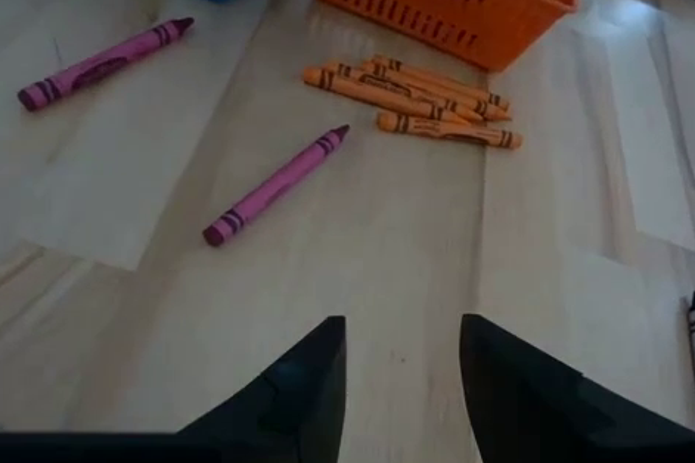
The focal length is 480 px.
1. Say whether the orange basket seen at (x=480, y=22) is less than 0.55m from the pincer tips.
Yes.
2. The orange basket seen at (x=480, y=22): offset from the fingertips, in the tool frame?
Right: 0.059m, then up: 0.083m, then forward: 0.202m.
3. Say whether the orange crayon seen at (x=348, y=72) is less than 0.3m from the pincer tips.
Yes.
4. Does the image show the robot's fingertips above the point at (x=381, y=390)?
Yes.
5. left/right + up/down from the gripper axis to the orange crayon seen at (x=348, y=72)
Left: 0.014m, then up: 0.056m.
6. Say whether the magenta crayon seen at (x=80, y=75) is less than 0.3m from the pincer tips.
Yes.
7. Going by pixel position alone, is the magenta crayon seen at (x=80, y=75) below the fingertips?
No.
